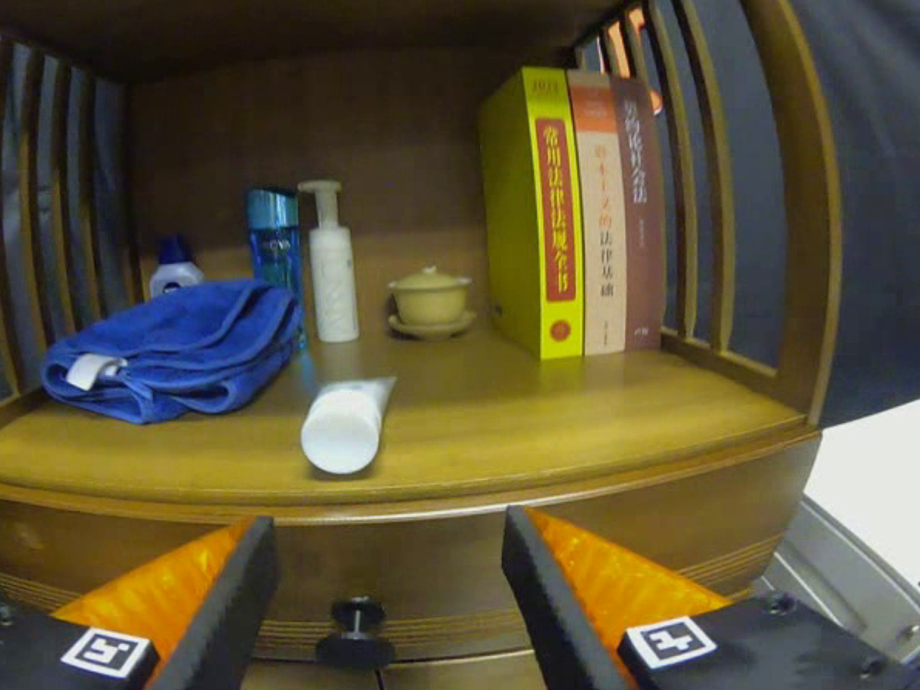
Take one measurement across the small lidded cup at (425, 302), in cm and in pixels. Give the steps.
Real span ≈ 8.3 cm
Edge pixels: (386, 302), (471, 302)
Span in pixels = 471 − 386 = 85 px
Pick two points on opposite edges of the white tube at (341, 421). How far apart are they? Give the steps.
Real span ≈ 3.5 cm
Edge pixels: (308, 413), (381, 431)
Span in pixels = √((381 − 308)² + (431 − 413)²) = 75 px
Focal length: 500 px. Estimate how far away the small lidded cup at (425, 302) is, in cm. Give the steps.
Distance from the camera = focal length × real span / span in pixels = 500 × 8.3 / 85 = 48.8 cm
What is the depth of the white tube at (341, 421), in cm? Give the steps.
Distance from the camera = focal length × real span / span in pixels = 500 × 3.5 / 75 = 23.3 cm
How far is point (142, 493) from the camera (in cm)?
20.7
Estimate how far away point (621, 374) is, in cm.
32.4
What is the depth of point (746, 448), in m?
0.20
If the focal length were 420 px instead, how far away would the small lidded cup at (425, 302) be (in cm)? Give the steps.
Distance from the camera = focal length × real span / span in pixels = 420 × 8.3 / 85 = 41.0 cm
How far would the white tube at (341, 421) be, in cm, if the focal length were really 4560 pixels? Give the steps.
Distance from the camera = focal length × real span / span in pixels = 4560 × 3.5 / 75 = 212.8 cm
